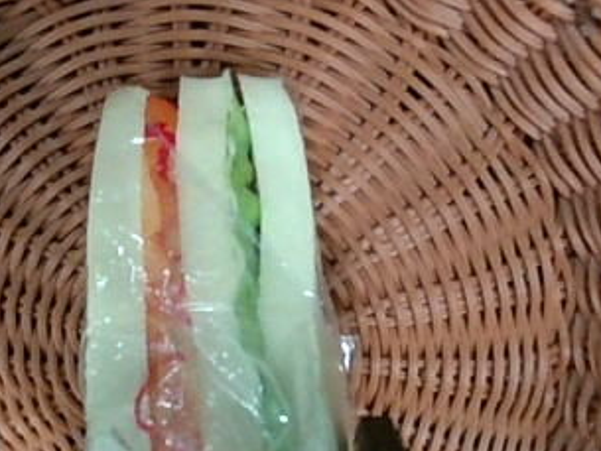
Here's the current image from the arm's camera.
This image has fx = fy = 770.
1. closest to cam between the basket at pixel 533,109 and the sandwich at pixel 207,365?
The sandwich
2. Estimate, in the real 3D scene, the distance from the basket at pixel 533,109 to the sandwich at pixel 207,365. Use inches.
4.3 inches
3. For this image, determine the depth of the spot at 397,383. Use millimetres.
222 millimetres
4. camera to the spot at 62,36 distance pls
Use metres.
0.201 metres
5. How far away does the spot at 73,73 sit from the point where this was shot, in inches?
8.0 inches
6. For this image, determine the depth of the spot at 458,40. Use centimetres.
19.7 centimetres
